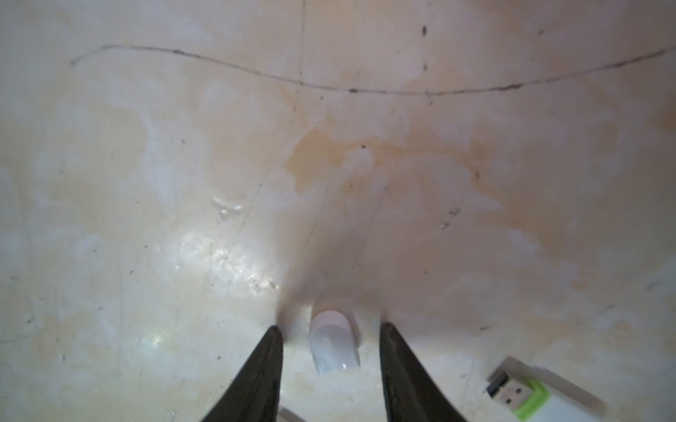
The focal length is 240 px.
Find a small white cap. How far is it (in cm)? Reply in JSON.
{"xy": [332, 337], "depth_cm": 8.9}
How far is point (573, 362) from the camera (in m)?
0.097
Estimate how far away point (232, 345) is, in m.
0.099
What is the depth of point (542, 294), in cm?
8.9
